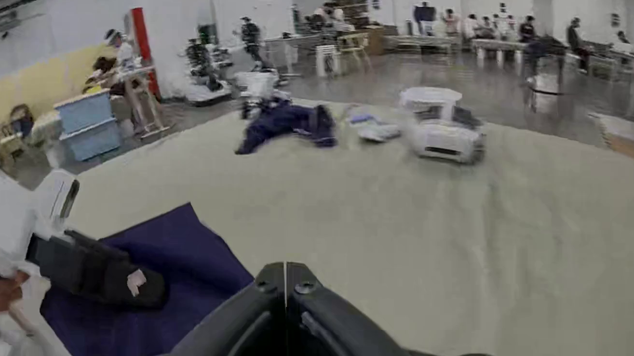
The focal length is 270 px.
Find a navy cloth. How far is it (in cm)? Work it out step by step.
Pixel: (284, 118)
Edge pixels: (246, 128), (333, 120)
Apparent span = √((333 − 246)² + (128 − 120)²) = 87 px
Actual span ≈ 27.2 cm
Depth = focal length × actual span / apparent span = 270 × 27.2 / 87 = 84.4 cm
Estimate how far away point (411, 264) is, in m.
0.34
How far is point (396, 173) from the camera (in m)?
0.57
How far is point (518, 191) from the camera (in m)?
0.42
